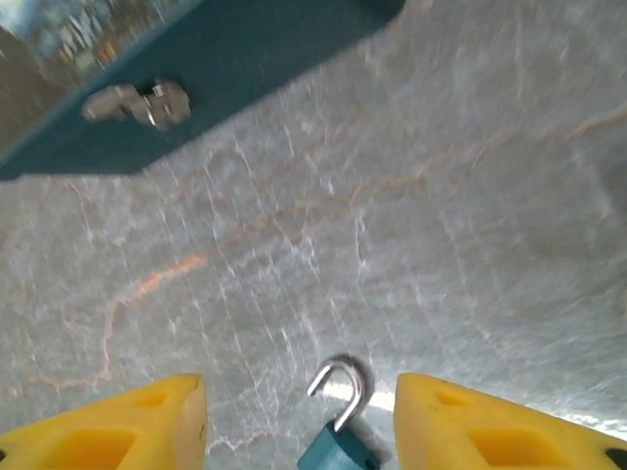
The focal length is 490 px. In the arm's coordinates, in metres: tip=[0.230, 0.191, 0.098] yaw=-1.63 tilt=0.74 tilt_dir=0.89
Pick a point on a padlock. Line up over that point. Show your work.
Padlock: pixel (337, 466)
Spot straight below the gripper: (454, 307)
Offset right in the picture ≈ -0.037 m
Offset up in the picture ≈ -0.061 m
Picture right, in the arm's axes = (cos(yaw), sin(yaw)) = (cos(-1.63), sin(-1.63)) = (-0.059, -0.998)
Picture up, in the arm's axes = (-sin(yaw), cos(yaw)) = (0.998, -0.059)
Move = offset right · picture right + offset up · picture up = -0.037 · (-0.059, -0.998) + (-0.061) · (0.998, -0.059) = (-0.059, 0.041) m
Goal = tip + move = (0.230, 0.191) + (-0.059, 0.041) = (0.171, 0.232) m
Distance to move = √((-0.059)² + 0.041²) = 0.072 m
Lined up to begin with (within 0.02 m)? 0.072 ≥ 0.02, so no
